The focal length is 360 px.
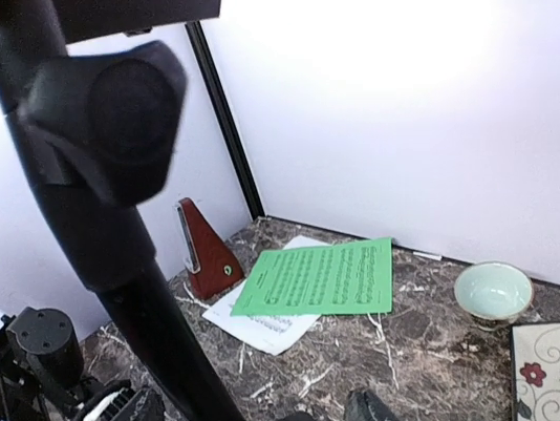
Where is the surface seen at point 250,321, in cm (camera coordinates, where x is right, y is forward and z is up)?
(-5.2, 62.2, -19.9)

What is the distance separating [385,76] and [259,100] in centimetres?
34.2

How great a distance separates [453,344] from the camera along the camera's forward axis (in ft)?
1.490

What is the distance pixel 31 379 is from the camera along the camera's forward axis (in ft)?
0.948

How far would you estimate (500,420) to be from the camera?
0.327 m

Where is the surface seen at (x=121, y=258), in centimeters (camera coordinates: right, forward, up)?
(-3.5, 7.4, -1.1)

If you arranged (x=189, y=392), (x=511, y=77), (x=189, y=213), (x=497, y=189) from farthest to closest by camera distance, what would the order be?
1. (x=189, y=213)
2. (x=497, y=189)
3. (x=511, y=77)
4. (x=189, y=392)

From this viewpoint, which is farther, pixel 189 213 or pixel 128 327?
pixel 189 213

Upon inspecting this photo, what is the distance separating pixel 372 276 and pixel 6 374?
1.939 ft

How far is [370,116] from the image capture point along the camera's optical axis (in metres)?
0.636

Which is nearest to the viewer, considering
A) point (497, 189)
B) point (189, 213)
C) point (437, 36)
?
point (437, 36)

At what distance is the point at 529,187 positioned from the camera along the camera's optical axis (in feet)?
1.553

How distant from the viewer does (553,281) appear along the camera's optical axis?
49.5 cm

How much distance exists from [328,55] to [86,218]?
0.649 meters

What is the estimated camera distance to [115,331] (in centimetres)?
68.6

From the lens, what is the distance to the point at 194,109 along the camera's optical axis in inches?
34.59

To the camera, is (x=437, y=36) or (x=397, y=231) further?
(x=397, y=231)

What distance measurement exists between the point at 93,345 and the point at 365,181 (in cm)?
66.8

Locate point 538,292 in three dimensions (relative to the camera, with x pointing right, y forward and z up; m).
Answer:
(0.424, 0.474, -0.127)

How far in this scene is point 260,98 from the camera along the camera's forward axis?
817 millimetres

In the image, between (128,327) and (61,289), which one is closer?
(128,327)

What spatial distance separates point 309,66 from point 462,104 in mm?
309

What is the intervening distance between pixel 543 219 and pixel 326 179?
46.2cm
